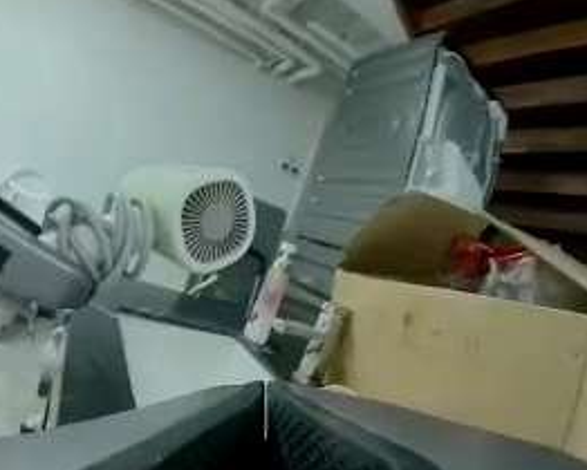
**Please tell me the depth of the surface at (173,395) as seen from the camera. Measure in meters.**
0.43

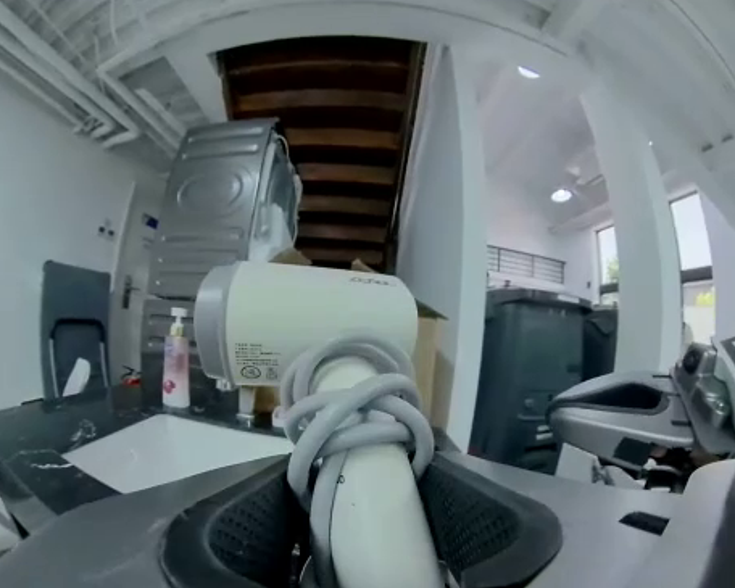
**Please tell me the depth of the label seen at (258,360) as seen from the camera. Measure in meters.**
0.10

